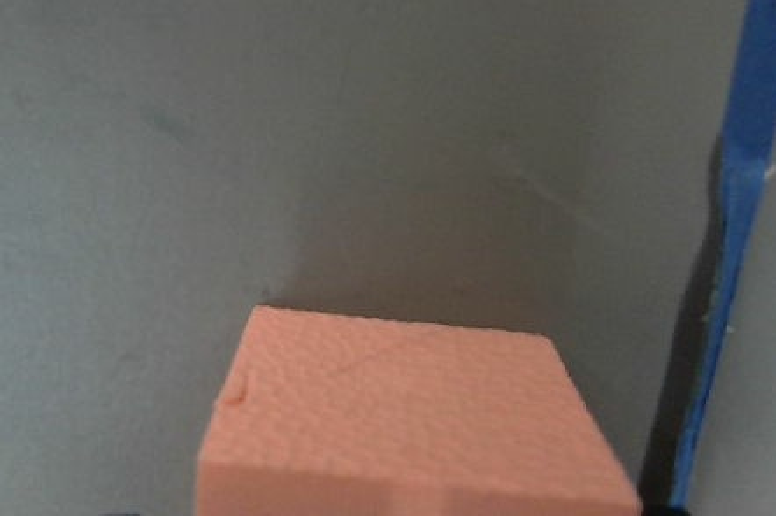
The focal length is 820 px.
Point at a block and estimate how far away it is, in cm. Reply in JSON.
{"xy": [415, 490], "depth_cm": 10.3}
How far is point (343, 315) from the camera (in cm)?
16.2
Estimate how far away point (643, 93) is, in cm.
15.0
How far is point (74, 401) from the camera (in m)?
0.171
